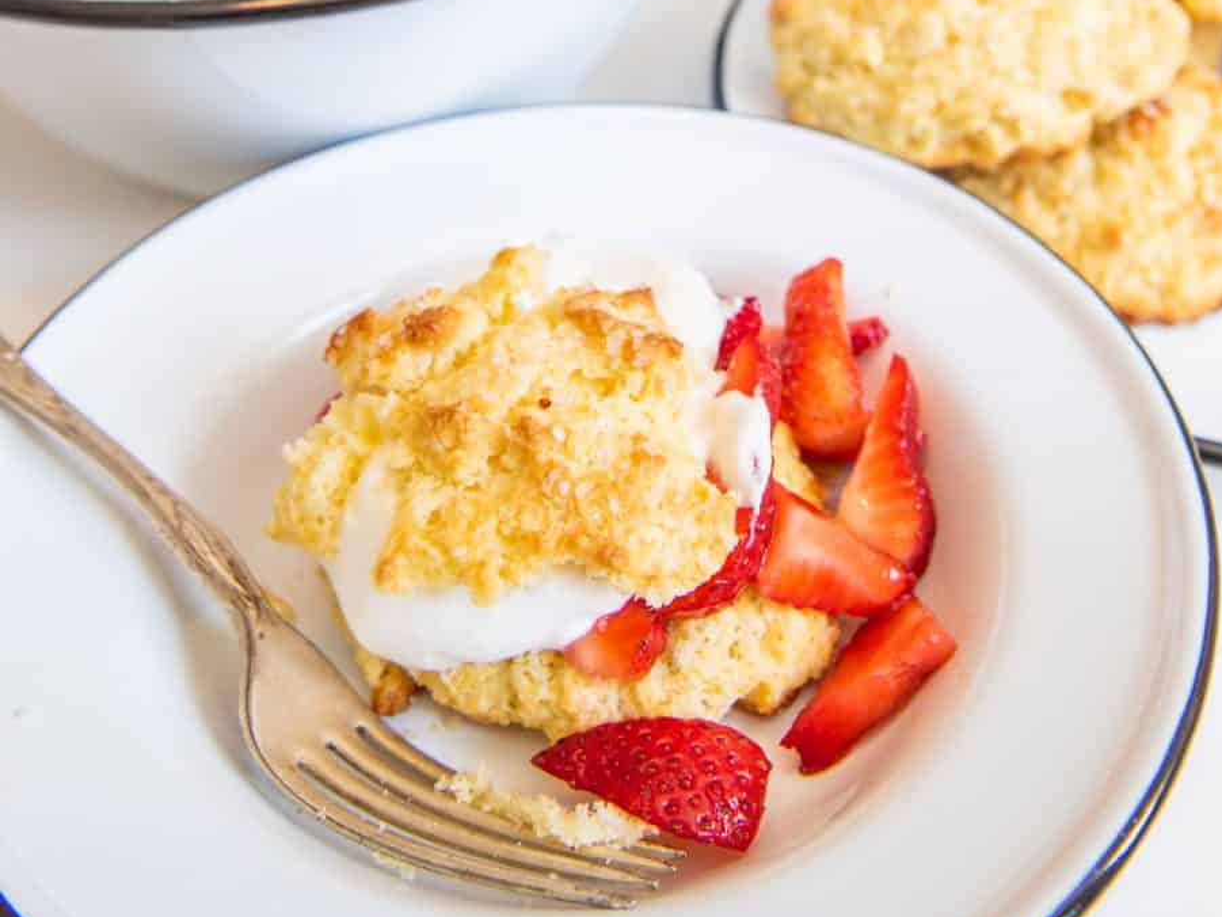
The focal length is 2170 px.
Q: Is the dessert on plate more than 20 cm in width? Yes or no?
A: No
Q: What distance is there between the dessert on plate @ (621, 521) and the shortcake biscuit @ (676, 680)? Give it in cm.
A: 3.4
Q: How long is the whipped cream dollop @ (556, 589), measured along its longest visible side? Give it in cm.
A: 8.3
